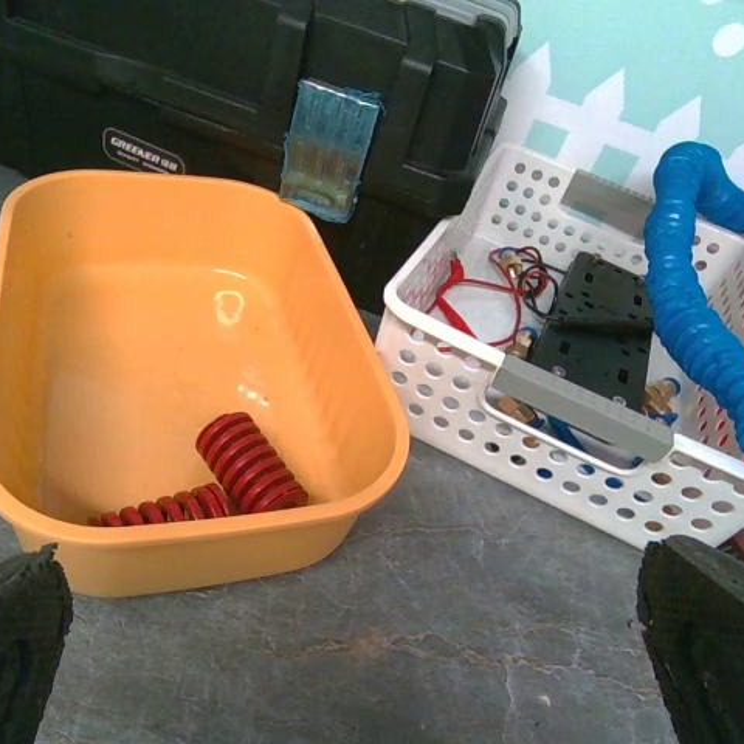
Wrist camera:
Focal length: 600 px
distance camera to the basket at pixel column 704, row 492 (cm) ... 27.1
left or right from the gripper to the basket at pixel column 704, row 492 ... right
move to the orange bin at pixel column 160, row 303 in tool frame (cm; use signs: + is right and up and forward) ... [-11.0, -5.6, +27.3]
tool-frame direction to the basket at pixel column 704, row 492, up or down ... down
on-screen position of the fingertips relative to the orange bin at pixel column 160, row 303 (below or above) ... below
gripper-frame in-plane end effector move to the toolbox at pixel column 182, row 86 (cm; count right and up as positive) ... [-9.2, +6.3]
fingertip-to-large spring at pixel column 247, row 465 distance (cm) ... 17.3
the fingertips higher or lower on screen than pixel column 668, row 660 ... higher
